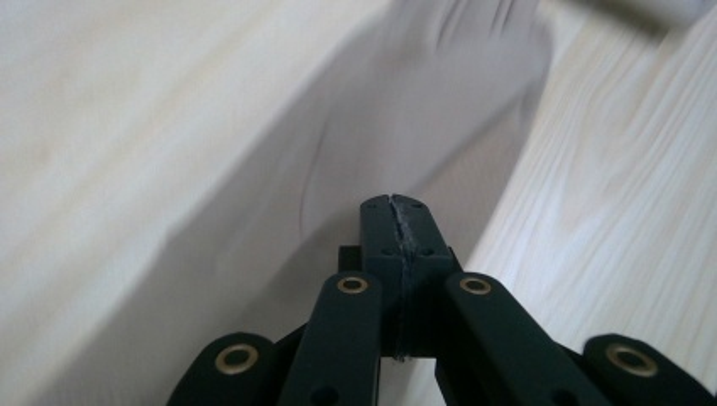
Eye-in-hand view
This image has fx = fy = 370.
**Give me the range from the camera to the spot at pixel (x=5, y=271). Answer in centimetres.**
11.8 centimetres, roughly.

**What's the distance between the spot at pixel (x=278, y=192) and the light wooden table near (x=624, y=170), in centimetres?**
Around 13.9 centimetres, point to point.

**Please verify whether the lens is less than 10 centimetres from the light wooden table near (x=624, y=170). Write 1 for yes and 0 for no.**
0

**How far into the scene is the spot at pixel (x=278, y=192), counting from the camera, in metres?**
That's 0.133 metres.

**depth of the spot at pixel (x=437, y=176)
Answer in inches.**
Depth: 5.5 inches.

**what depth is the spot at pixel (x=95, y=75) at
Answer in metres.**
About 0.141 metres.

